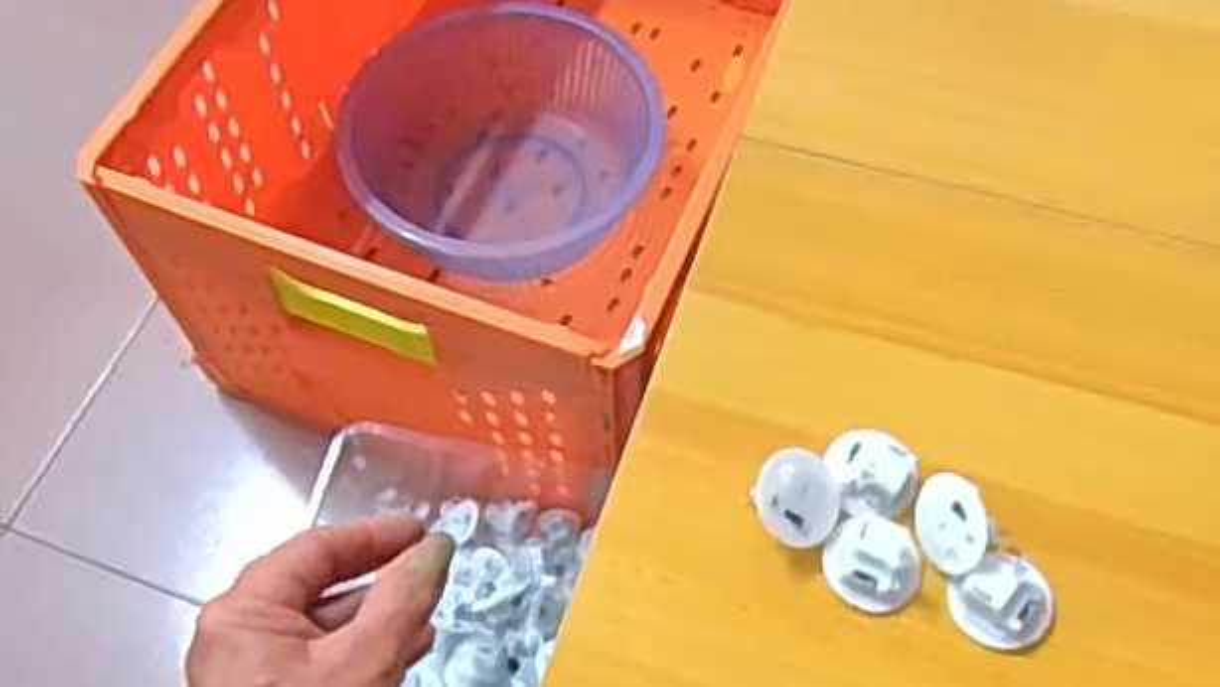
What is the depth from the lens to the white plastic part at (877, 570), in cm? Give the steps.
Edge pixels: (821, 564), (921, 564)
Actual span across the line of sight: about 3.4 cm
Span in pixels = 921 - 821 = 100 px
Focal length: about 1170 px
Depth = focal length * actual span / span in pixels = 1170 * 3.4 / 100 = 39.8 cm
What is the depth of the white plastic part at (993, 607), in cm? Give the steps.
Edge pixels: (946, 599), (1054, 599)
Actual span across the line of sight: about 3.6 cm
Span in pixels = 1054 - 946 = 108 px
Depth = focal length * actual span / span in pixels = 1170 * 3.6 / 108 = 39.0 cm
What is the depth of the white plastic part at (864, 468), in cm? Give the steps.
Edge pixels: (823, 460), (916, 460)
Actual span across the line of sight: about 3.3 cm
Span in pixels = 916 - 823 = 93 px
Depth = focal length * actual span / span in pixels = 1170 * 3.3 / 93 = 41.5 cm
